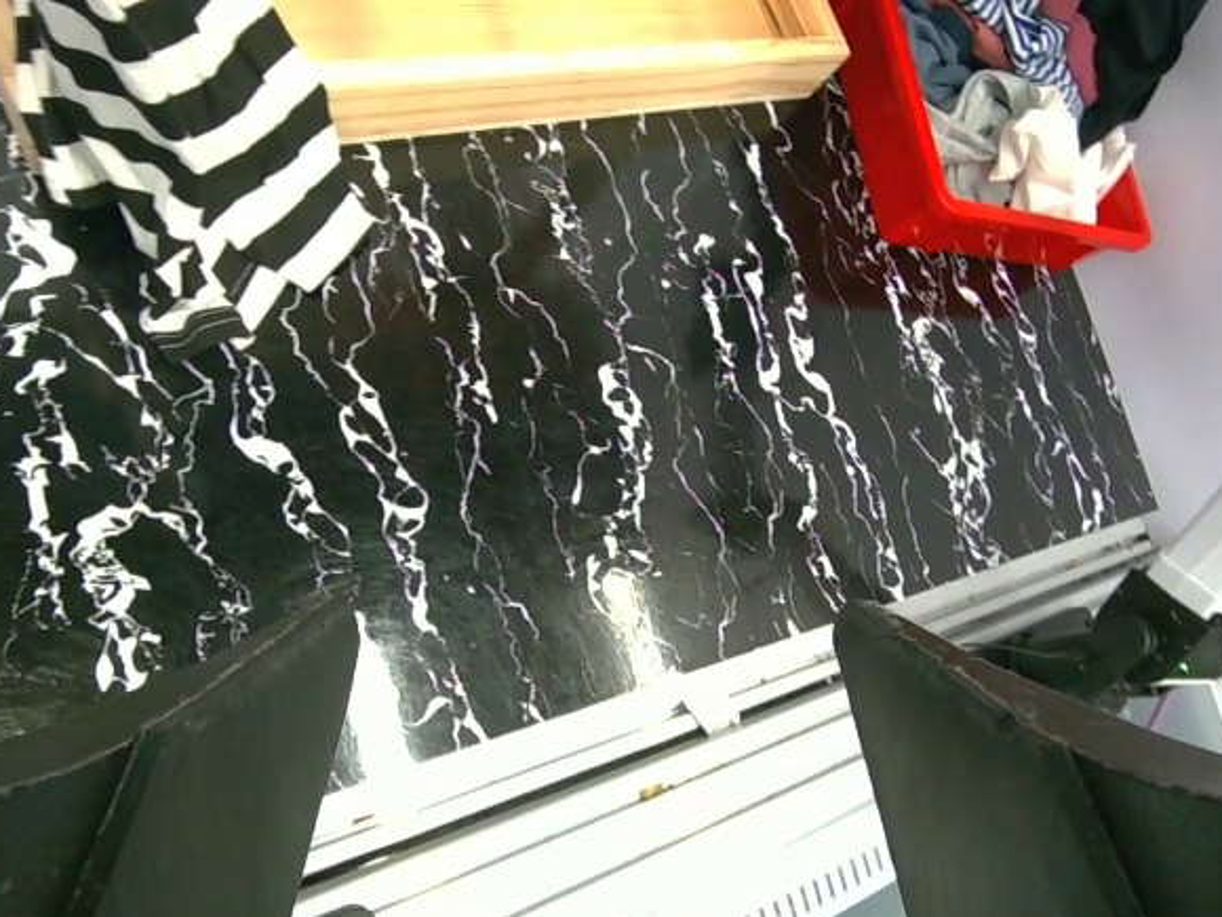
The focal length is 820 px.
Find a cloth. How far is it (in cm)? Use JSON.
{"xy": [173, 110], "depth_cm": 31.4}
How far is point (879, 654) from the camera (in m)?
0.13
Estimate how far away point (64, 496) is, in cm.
37.6
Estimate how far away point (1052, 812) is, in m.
0.08
